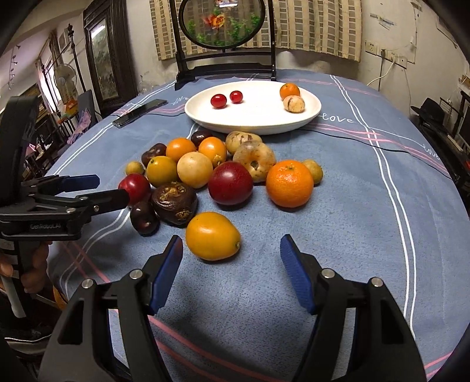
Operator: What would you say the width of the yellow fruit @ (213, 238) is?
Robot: ~3.9 cm
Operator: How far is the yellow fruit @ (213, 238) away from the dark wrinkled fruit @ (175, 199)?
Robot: ~5.7 cm
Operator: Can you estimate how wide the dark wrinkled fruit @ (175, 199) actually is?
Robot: ~4.4 cm
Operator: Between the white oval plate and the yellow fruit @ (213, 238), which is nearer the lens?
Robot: the yellow fruit
